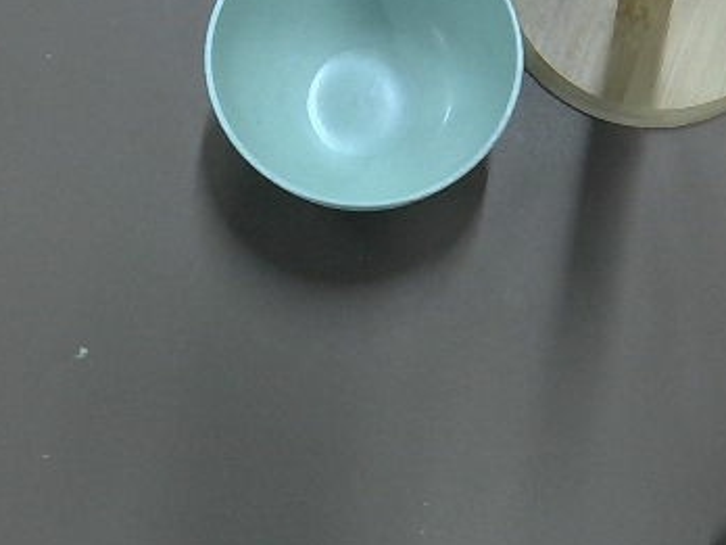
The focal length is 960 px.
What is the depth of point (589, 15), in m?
0.456
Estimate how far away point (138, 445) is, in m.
0.434
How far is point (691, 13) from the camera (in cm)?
45.5
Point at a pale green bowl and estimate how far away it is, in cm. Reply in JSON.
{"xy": [364, 49], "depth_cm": 45.5}
